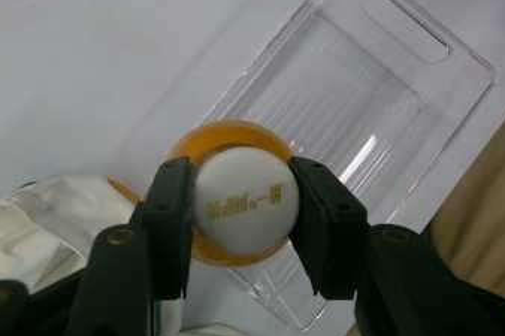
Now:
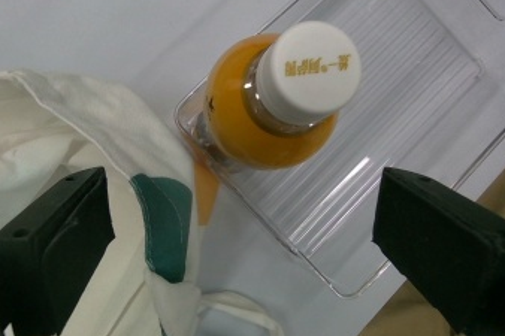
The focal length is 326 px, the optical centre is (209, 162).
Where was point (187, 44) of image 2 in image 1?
[156, 118]
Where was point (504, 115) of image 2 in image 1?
[448, 139]
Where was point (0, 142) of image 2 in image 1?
[9, 239]
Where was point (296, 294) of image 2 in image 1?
[275, 321]
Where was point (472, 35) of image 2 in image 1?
[411, 70]
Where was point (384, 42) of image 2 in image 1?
[330, 90]
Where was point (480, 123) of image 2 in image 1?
[426, 149]
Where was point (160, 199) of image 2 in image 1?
hidden
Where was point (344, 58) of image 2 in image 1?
moved
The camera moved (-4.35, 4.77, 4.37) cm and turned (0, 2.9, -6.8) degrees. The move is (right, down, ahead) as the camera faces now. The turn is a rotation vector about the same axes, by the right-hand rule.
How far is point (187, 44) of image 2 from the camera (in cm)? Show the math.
Match in image 1: (156, 118)
Lens distortion: small
With the camera's turn undone = (156, 118) rotated by (0, -2.9, 6.8) degrees = (145, 111)
Disparity in y = 111 − 44 = 67 px
Pixels from centre = 111 − 162 = -51 px
Depth = (focal length × move down − pixels from centre × move ahead) / disparity = (326 × 4.77 − (-51) × 4.37) / 67 = (1555.02 − (-222.87)) / 67 = 1777.89 / 67 = 26.5 cm
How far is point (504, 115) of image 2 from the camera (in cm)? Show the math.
Match in image 1: (448, 139)
Lens distortion: small
With the camera's turn undone = (448, 139) rotated by (0, -2.9, 6.8) degrees = (425, 166)
Disparity in x = 425 − 504 = -79 px
Pixels from centre = 425 − 209 = 216 px
Depth = (focal length × move right − pixels from centre × move ahead) / disparity = (326 × (-4.35) − 216 × 4.37) / (-79) = (-1418.1 − 943.92) / (-79) = -2362.02 / (-79) = 29.9 cm
